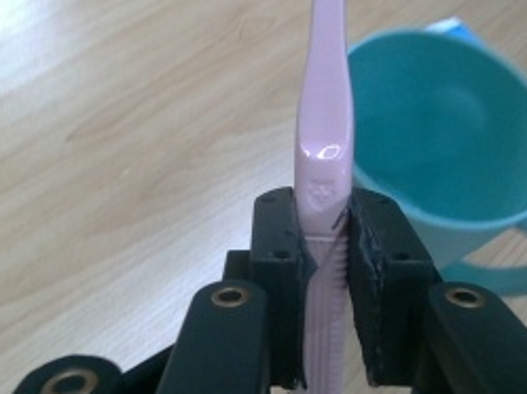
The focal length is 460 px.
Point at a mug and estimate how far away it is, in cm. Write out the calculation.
Pixel: (456, 145)
Endpoints: (407, 30), (504, 292)
Span in the image = √((504 − 407)² + (292 − 30)²) = 279 px
Physical span ≈ 11.8 cm
Distance from the camera = focal length × physical span ÷ span in the image = 460 × 11.8 ÷ 279 = 19.5 cm
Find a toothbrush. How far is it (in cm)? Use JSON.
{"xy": [324, 134], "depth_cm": 9.1}
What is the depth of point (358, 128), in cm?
21.1
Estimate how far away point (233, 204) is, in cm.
24.8
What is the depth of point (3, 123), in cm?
24.8
